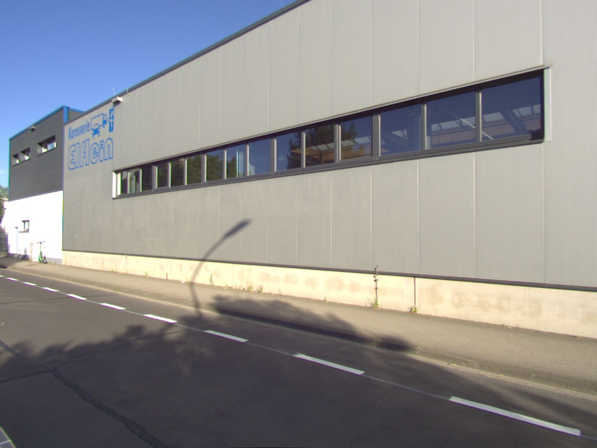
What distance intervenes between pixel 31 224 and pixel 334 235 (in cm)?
2166

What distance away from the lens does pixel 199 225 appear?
11.6 meters

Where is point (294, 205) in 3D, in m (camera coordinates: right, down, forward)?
(-0.10, -0.45, 9.31)

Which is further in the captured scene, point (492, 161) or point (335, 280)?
point (335, 280)

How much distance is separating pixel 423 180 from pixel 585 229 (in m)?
2.56

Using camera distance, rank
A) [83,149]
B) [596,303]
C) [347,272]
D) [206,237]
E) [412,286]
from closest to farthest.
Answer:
1. [596,303]
2. [412,286]
3. [347,272]
4. [206,237]
5. [83,149]

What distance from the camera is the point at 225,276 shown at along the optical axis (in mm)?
10814

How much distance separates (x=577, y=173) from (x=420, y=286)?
120 inches

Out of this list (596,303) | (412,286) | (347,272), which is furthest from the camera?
(347,272)

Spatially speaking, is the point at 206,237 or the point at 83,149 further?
the point at 83,149

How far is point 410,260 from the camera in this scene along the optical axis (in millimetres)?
7574

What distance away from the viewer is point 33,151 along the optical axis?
71.7 feet

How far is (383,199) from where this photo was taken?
7935mm

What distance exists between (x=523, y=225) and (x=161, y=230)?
1079cm

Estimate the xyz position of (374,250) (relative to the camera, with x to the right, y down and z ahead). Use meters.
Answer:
(1.59, 0.54, 8.00)

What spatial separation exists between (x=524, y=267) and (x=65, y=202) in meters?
20.0

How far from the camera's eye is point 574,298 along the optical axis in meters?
6.02

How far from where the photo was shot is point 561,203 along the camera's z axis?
616cm

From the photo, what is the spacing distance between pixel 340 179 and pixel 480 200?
2910 millimetres

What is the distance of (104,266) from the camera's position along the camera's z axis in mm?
15612

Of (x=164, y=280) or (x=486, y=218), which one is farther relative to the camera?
(x=164, y=280)

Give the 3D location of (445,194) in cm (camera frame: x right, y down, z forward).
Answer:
(273, -54, 719)

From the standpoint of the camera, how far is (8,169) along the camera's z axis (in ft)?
82.3
